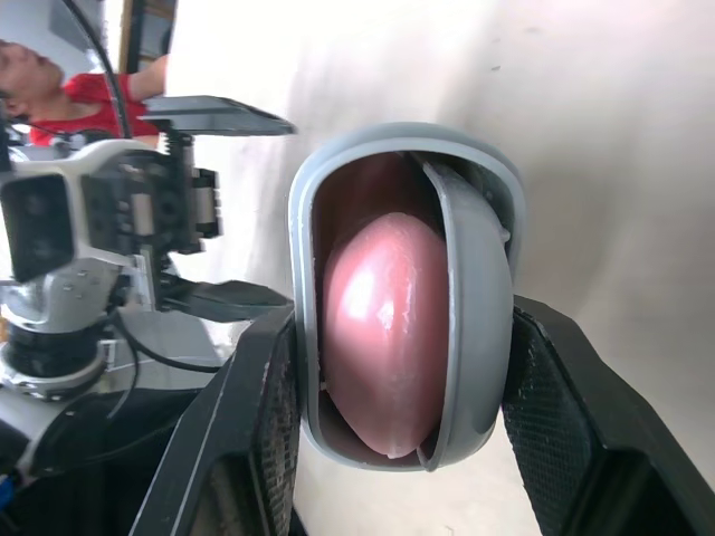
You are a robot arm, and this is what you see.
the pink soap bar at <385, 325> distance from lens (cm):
7
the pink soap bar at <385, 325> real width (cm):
2
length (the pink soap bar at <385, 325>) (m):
0.04
